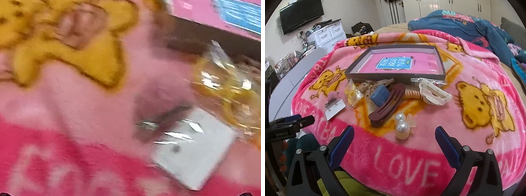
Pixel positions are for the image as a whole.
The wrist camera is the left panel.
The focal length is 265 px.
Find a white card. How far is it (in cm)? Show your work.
Pixel: (194, 146)
Endpoints: (169, 128), (219, 165)
Size in the image = √((219 - 169)² + (165 - 128)²) = 62 px
Real size ≈ 4.6 cm
Depth = focal length × real size / size in the image = 265 × 4.6 / 62 = 19.7 cm
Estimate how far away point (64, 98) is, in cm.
20.1
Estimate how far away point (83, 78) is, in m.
0.21
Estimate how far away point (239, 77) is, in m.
0.21
